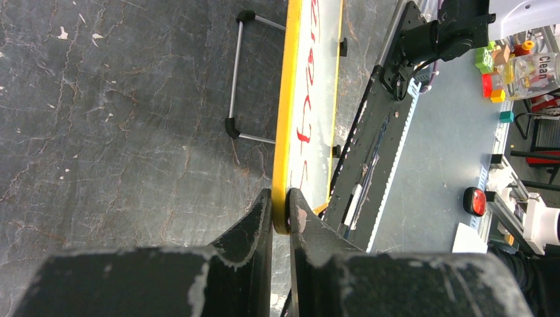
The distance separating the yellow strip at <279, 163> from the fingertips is 2.8 cm.
